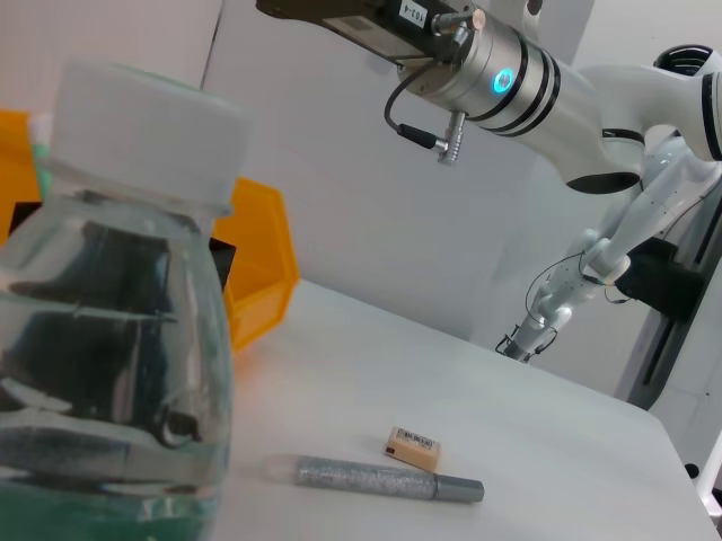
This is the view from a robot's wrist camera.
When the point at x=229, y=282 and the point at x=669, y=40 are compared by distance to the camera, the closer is the point at x=229, y=282.
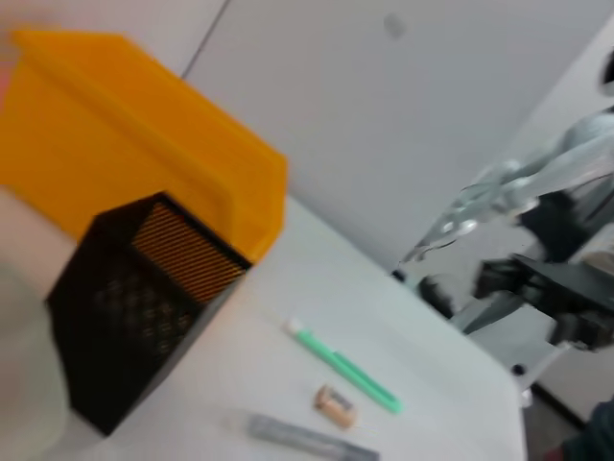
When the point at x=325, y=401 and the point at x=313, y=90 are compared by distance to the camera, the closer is the point at x=325, y=401.
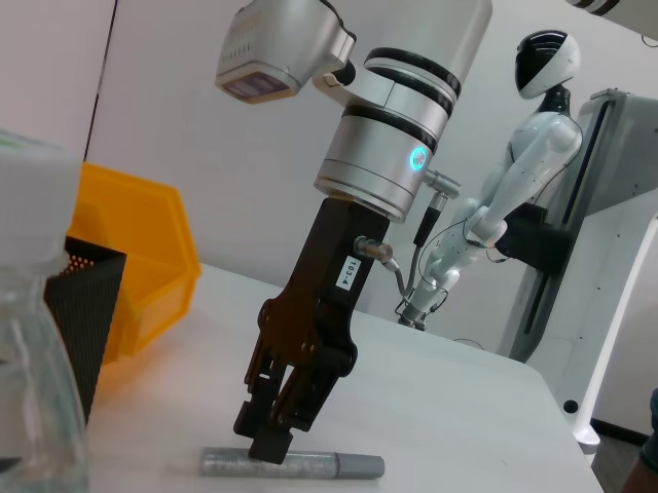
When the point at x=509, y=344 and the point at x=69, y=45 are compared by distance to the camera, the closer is the point at x=69, y=45.
